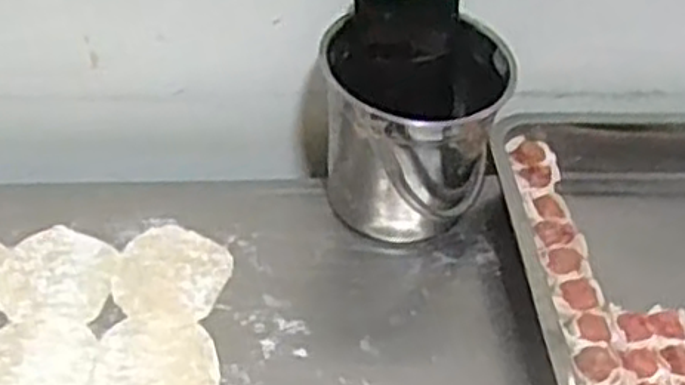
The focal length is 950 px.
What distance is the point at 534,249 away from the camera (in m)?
0.669

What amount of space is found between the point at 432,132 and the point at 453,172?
0.145ft

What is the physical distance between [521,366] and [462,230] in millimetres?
130

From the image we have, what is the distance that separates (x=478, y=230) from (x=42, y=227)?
324 mm

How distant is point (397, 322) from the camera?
0.661 metres

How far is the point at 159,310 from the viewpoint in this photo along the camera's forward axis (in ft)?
2.137

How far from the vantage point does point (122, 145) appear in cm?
74.2

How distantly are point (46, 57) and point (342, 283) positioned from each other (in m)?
0.274

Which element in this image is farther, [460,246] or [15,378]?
[460,246]

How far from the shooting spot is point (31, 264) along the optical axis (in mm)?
672

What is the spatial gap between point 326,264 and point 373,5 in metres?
0.189

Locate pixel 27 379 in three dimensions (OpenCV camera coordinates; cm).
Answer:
(-19.9, 11.8, 60.6)

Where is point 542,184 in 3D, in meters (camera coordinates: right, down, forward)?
(0.153, -0.006, 0.722)

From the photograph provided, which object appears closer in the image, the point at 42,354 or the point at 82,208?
the point at 42,354

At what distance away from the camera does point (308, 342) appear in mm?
640

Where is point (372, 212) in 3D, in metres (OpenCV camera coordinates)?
(0.023, 0.015, 0.722)

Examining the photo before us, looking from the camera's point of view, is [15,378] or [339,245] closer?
[15,378]

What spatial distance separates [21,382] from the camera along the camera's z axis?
23.78 inches

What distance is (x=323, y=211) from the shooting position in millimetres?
738

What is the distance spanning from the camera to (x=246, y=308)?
65.7 cm

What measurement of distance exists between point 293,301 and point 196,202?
12.6cm
